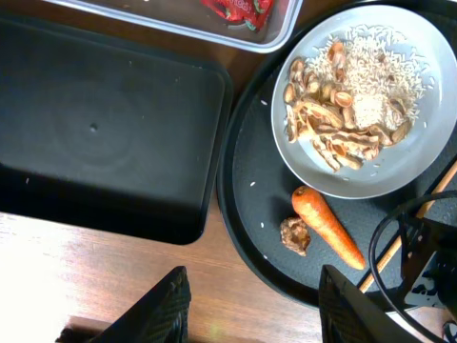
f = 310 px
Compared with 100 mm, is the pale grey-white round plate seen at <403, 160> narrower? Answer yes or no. no
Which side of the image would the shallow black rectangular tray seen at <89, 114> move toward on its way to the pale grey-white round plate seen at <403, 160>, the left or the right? right
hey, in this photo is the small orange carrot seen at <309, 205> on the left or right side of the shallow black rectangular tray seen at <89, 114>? right
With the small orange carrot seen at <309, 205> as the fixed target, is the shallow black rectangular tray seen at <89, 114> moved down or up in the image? down
